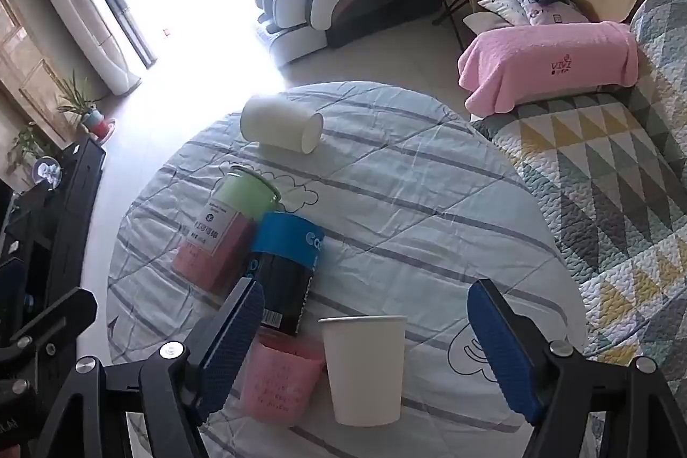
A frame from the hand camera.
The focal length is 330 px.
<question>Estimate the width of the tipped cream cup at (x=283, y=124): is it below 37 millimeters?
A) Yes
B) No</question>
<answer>B</answer>
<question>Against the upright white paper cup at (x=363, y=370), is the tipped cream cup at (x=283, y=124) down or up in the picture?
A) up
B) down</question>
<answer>A</answer>
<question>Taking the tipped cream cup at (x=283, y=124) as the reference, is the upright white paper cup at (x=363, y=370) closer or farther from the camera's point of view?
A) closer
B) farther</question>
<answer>A</answer>
